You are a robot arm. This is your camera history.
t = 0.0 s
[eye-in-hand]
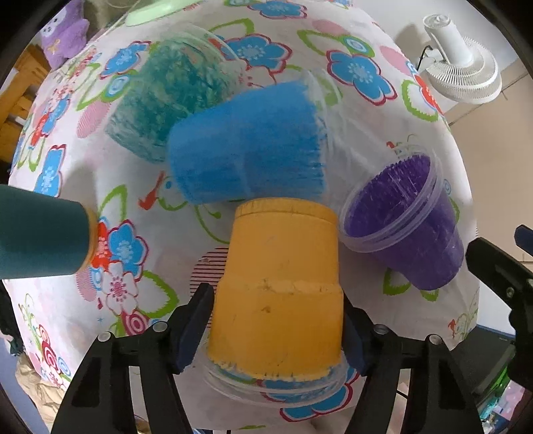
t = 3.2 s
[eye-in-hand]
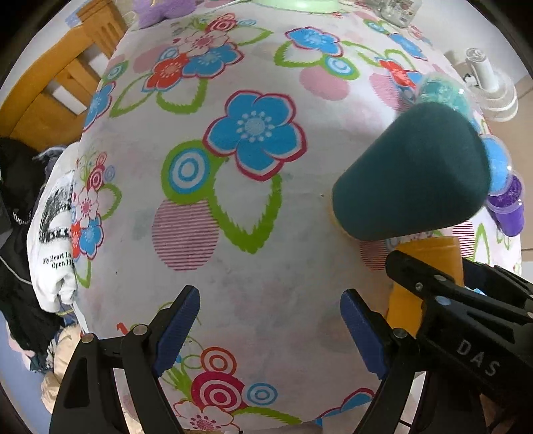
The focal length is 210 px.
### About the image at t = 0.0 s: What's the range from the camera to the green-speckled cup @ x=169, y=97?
84 mm

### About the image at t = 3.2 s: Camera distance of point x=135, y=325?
141 mm

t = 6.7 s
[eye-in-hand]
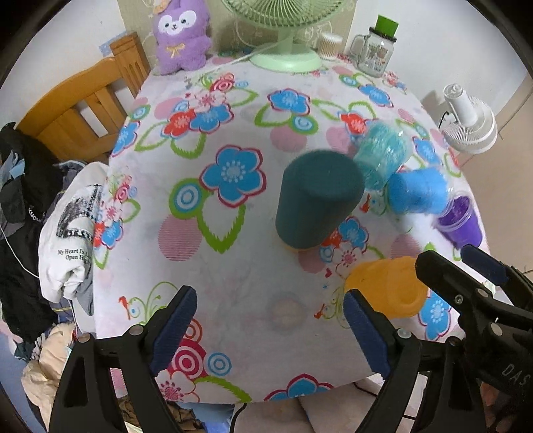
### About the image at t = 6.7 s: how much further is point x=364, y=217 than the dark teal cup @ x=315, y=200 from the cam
115 mm

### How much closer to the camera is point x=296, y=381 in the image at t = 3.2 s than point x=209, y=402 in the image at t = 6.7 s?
28 mm

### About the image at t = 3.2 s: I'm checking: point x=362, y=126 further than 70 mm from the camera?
yes

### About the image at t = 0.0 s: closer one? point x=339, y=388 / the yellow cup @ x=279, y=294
the yellow cup @ x=279, y=294

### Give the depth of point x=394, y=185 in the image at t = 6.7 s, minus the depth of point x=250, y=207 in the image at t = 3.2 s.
77 mm

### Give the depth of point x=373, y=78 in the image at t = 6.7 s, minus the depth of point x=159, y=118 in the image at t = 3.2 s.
207 mm

